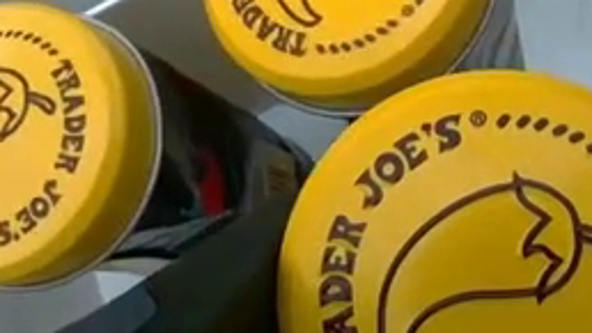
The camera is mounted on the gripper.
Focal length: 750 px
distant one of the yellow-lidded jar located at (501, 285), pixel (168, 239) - pixel (168, 239)
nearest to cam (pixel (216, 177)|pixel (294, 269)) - pixel (294, 269)
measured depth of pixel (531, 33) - 21.1 cm
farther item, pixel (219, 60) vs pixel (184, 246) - pixel (219, 60)
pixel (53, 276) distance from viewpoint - 12.9 cm
